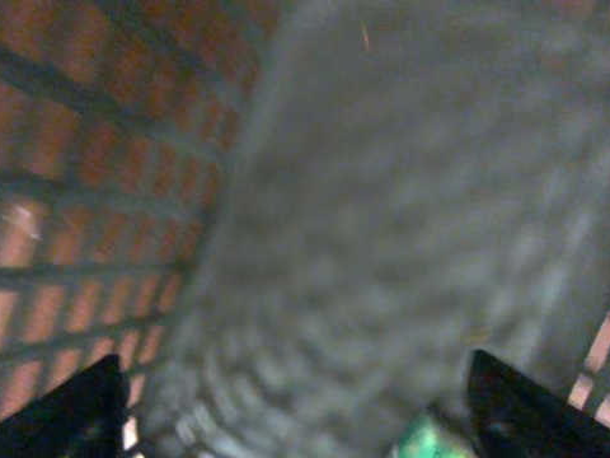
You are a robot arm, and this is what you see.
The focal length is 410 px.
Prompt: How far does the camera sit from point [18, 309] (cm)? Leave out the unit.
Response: 15.9

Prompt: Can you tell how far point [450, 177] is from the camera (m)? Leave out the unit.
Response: 0.250

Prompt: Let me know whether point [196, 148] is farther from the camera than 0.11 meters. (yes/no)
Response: yes

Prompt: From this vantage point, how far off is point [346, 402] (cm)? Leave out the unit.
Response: 26.1

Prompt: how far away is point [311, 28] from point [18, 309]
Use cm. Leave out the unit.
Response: 22.5

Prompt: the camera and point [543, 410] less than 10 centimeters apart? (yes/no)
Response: yes

